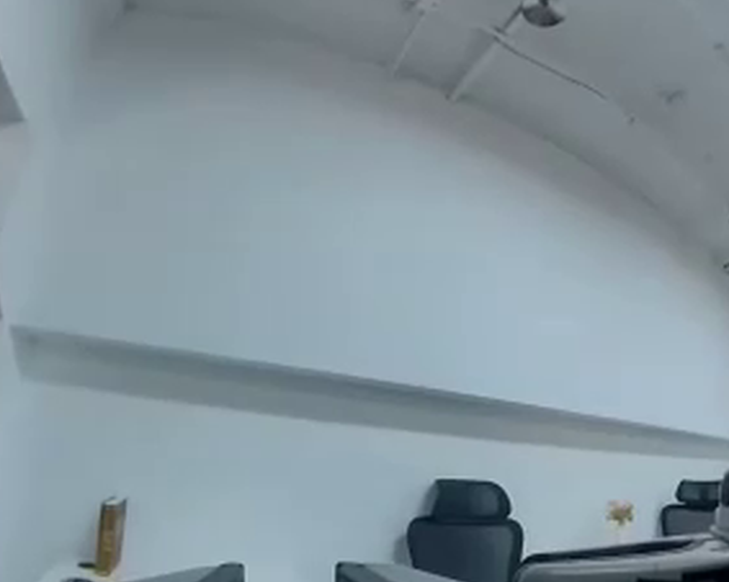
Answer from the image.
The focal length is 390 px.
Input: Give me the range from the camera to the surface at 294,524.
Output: 115.7 cm
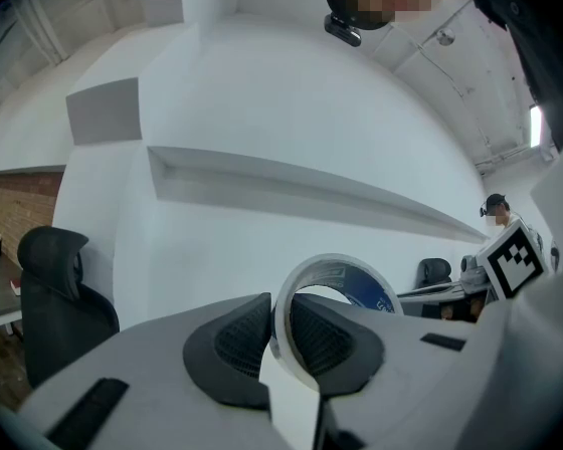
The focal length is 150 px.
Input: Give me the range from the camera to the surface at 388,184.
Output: 60.6 cm
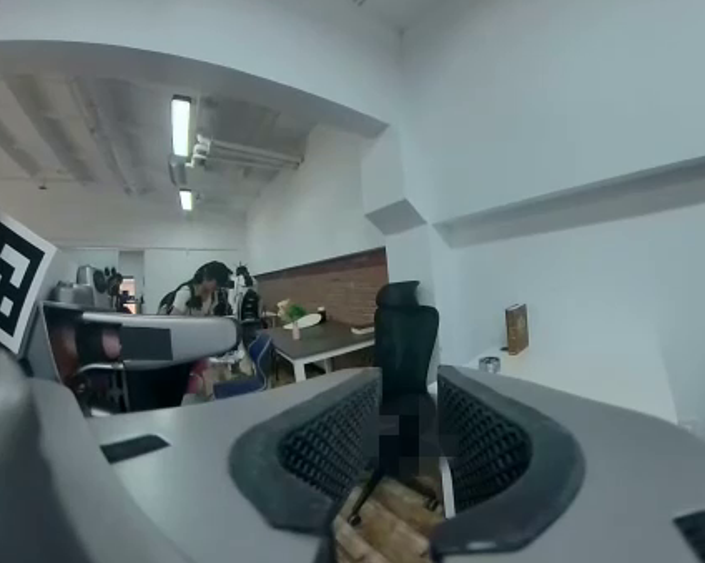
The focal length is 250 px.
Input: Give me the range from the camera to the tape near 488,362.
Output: 91.8 cm
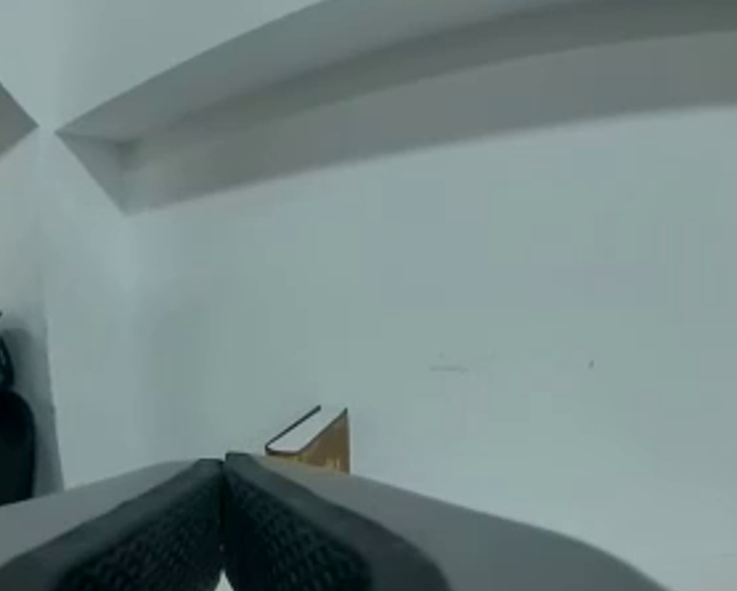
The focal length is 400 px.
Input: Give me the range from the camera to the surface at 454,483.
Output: 55.4 cm
